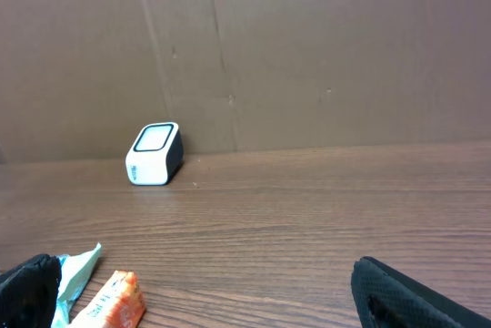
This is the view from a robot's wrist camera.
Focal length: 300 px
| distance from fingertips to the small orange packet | 0.216 meters |
